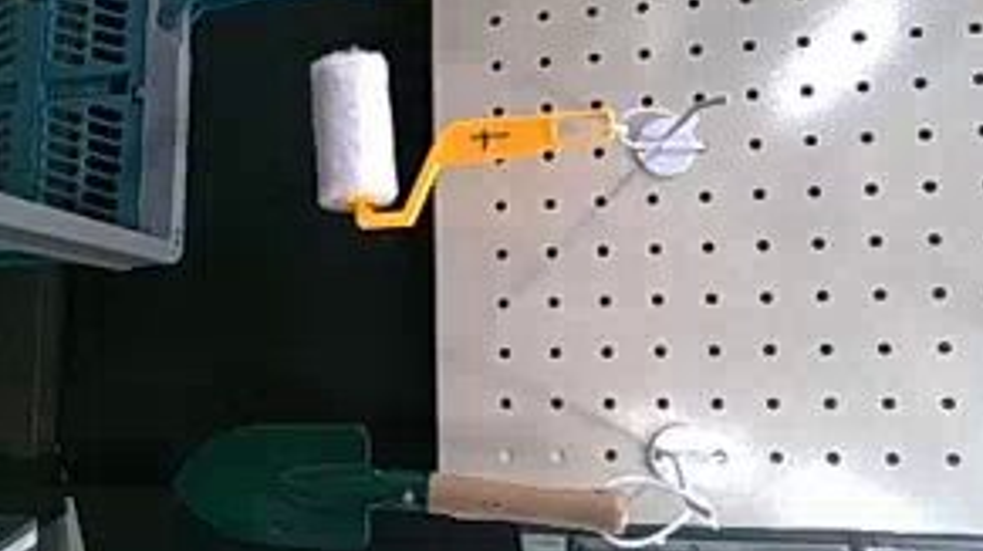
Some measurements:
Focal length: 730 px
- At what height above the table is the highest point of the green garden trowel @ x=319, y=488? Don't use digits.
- One hundred eleven millimetres.
